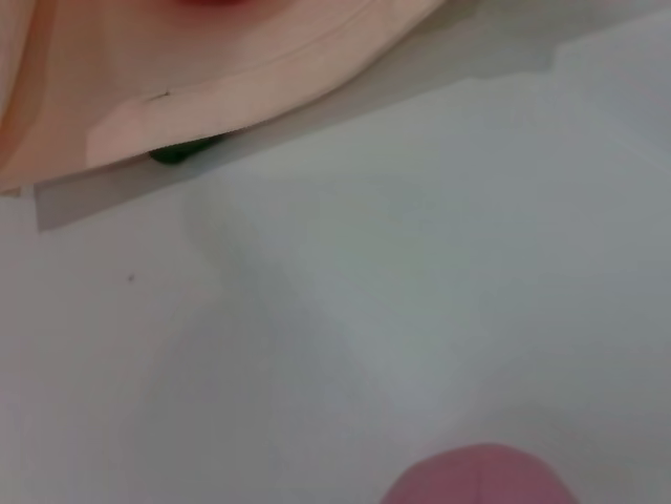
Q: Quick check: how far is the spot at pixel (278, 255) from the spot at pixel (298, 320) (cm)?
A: 3.1 cm.
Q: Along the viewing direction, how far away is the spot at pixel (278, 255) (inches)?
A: 10.5 in.
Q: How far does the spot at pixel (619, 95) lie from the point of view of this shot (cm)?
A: 26.3 cm.
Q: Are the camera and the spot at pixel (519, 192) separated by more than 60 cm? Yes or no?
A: No.
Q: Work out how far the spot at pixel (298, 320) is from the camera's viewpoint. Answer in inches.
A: 10.0 in.
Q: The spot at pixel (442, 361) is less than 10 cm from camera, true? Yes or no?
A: No.
